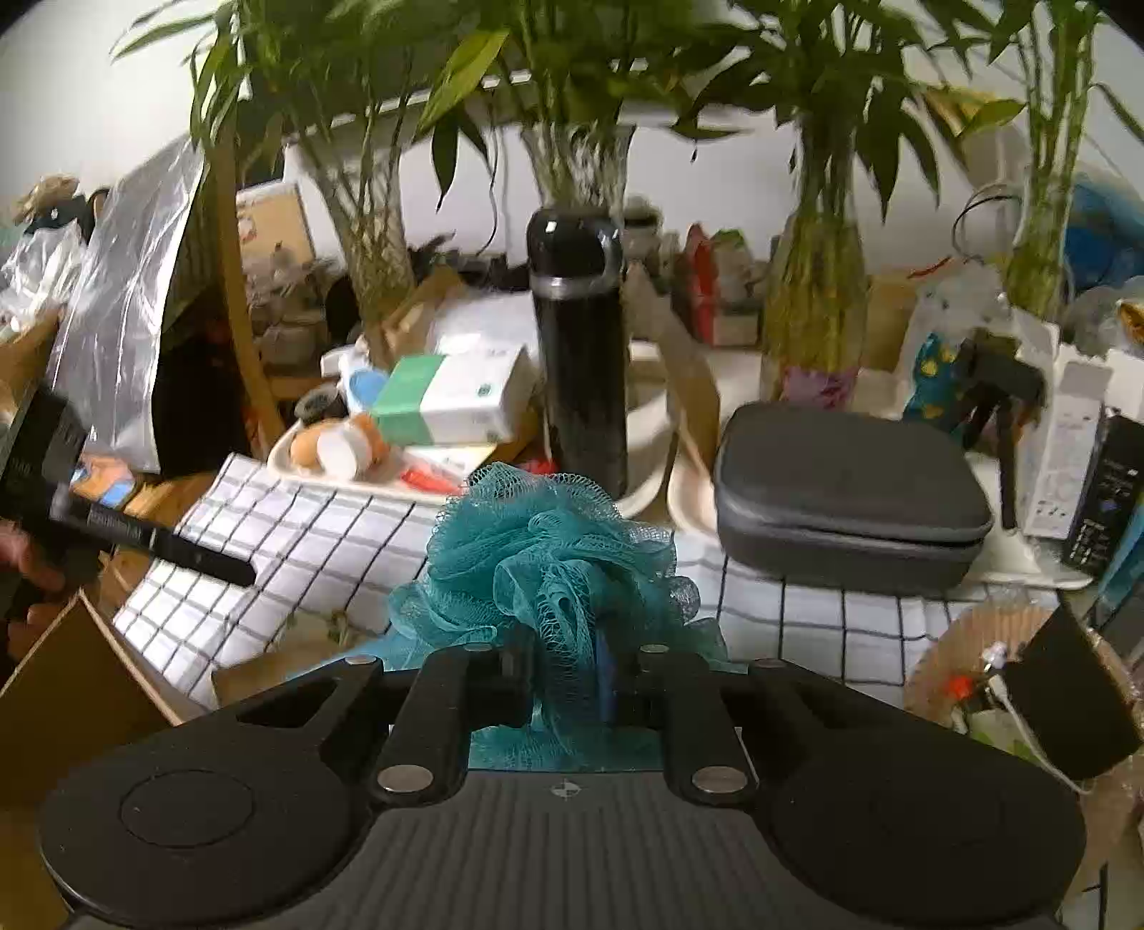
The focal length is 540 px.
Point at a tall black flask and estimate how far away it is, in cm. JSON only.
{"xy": [573, 247], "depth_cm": 31.5}
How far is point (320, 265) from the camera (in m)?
1.051
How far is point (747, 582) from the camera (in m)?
0.381
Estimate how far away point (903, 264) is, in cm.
75.5
